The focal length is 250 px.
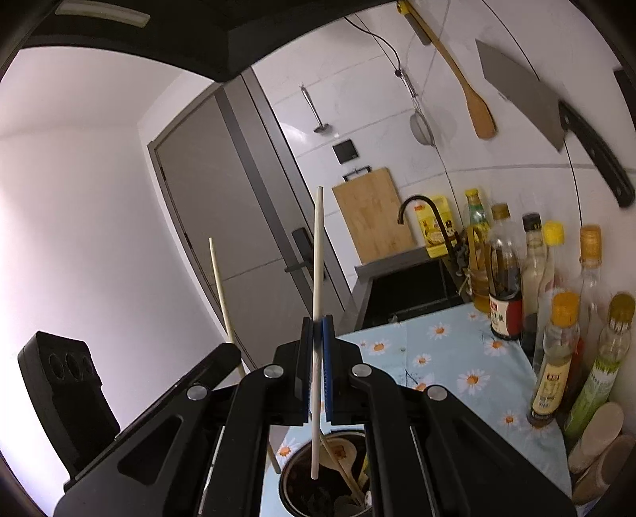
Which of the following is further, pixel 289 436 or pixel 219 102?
pixel 219 102

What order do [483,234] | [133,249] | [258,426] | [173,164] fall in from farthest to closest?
[173,164] > [133,249] > [483,234] > [258,426]

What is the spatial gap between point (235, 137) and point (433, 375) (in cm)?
130.1

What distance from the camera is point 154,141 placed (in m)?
1.244

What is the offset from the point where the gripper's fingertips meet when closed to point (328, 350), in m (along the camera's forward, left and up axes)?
(-0.036, -0.004, 0.002)

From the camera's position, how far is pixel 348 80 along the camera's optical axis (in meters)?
0.844

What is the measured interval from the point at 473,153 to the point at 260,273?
3.826 ft

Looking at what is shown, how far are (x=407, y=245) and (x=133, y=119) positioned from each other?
196.0 centimetres

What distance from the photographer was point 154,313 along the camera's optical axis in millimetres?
1183

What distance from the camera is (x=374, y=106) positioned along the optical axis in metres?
0.859

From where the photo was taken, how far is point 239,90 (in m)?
1.005

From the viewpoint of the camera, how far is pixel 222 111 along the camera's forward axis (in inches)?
42.23

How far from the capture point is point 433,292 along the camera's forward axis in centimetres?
75.2

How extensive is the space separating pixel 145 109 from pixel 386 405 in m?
1.984

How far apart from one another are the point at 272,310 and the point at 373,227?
764mm

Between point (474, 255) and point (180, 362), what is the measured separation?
1531 millimetres

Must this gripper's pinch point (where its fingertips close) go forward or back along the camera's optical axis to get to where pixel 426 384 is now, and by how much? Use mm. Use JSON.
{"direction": "forward", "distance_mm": 251}

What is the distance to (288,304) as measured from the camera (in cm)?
135.2

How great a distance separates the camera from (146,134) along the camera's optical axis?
4.045ft

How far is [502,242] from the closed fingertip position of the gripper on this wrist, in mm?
394

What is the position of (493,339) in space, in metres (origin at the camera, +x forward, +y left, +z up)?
(0.384, -0.363, -0.155)

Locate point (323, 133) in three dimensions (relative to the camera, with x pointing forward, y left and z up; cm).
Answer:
(96.8, -3.7, 57.7)

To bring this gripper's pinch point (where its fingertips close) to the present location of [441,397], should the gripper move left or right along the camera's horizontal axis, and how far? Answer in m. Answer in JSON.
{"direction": "right", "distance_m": 0.040}

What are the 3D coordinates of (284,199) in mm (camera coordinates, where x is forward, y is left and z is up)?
(1151, 150, 310)

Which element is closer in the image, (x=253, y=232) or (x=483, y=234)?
(x=483, y=234)

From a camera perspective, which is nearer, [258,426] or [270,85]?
[258,426]

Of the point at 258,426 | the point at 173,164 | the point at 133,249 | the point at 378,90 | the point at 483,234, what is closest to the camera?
the point at 258,426
